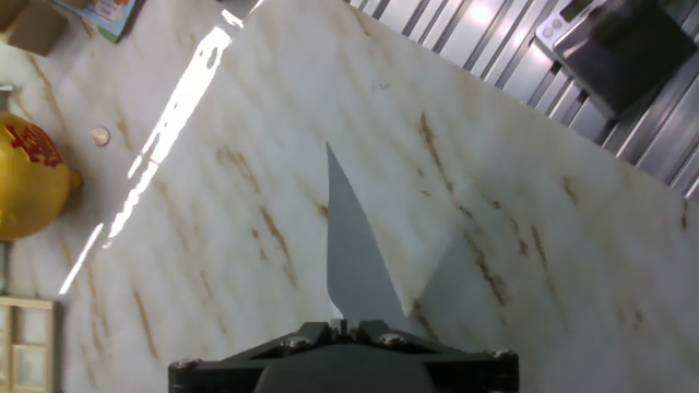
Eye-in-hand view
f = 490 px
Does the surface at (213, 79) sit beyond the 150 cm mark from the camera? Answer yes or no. No.
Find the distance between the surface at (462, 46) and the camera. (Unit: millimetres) 545 mm.
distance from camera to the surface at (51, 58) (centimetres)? 63.7 cm.
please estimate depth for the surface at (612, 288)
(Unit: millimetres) 522 mm.
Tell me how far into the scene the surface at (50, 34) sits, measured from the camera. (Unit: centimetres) 62.6 cm.
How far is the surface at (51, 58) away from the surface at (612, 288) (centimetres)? 72.4 cm.
